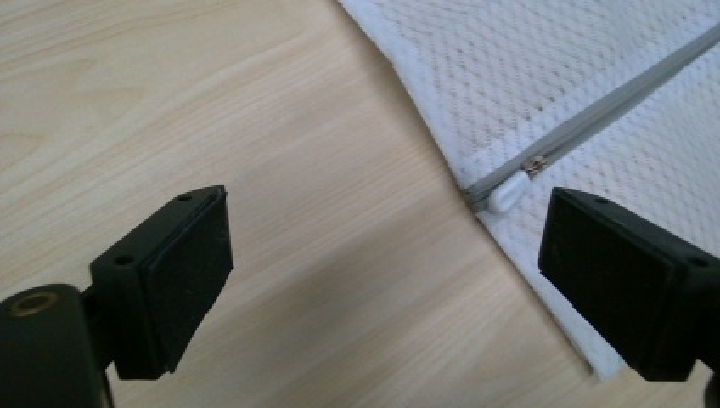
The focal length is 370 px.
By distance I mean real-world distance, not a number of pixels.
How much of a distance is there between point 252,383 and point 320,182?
0.269ft

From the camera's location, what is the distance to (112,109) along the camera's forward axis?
152mm

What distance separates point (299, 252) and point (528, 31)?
0.16m

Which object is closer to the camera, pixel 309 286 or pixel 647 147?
pixel 309 286

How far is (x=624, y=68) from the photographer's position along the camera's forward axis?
189mm

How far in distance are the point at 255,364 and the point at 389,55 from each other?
0.478 feet

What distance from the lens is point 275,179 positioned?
0.508ft

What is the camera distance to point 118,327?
2.54 inches

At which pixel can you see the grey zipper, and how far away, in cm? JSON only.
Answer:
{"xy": [612, 102], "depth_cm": 18.4}

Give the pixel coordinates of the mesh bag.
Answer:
(595, 68)

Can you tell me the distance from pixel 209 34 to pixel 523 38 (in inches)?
5.99

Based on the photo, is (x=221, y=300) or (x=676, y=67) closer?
(x=221, y=300)

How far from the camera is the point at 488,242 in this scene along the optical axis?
0.16m

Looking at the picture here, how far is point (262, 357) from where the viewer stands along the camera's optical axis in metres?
0.14

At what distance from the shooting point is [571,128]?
178mm

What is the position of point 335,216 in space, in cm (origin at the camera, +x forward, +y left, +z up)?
(15.5, 1.0, -0.5)

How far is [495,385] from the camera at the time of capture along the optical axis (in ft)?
0.49

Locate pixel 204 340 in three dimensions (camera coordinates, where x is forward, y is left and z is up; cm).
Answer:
(13.8, 5.9, -5.1)
